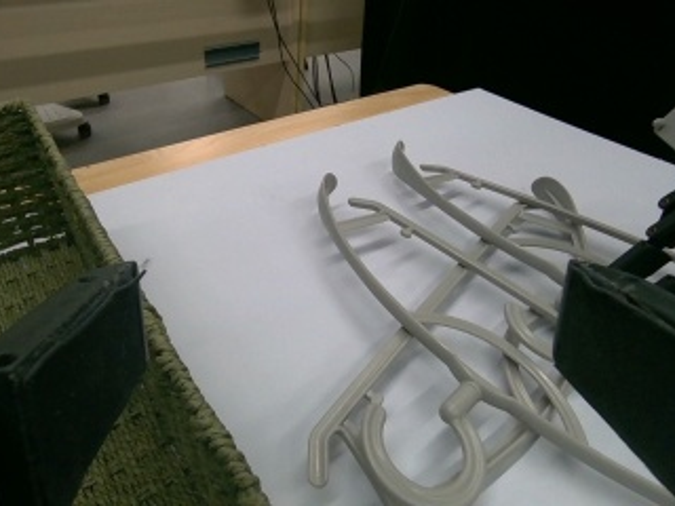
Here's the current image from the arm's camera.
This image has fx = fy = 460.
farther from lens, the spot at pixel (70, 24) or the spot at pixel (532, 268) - The spot at pixel (70, 24).
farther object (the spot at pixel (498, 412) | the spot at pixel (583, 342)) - The spot at pixel (498, 412).
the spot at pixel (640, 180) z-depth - 52.3 centimetres.
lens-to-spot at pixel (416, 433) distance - 26.3 centimetres.
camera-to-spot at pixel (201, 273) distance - 34.7 centimetres.
